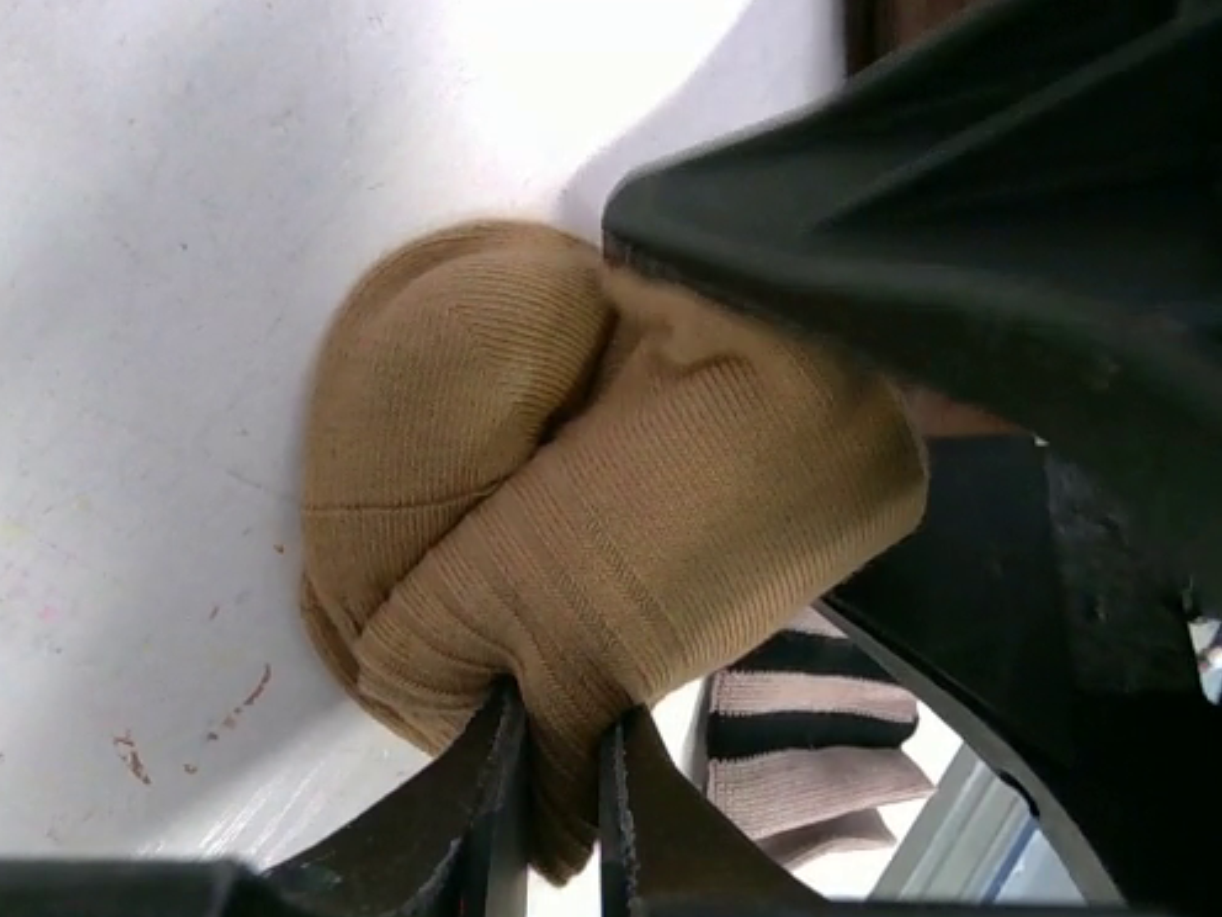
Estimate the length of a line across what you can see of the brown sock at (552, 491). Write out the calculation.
Actual size ≈ 7.6 cm
Edge pixels: (354, 694), (726, 314)
Size in pixels = √((726 − 354)² + (694 − 314)²) = 532 px
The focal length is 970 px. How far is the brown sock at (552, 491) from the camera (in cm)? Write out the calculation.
Depth = focal length × actual size ÷ size in pixels = 970 × 7.6 ÷ 532 = 13.9 cm
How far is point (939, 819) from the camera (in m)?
0.311
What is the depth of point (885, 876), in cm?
29.9
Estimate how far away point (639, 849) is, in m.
0.084
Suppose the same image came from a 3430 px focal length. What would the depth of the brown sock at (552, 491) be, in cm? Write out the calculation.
Depth = focal length × actual size ÷ size in pixels = 3430 × 7.6 ÷ 532 = 49.0 cm
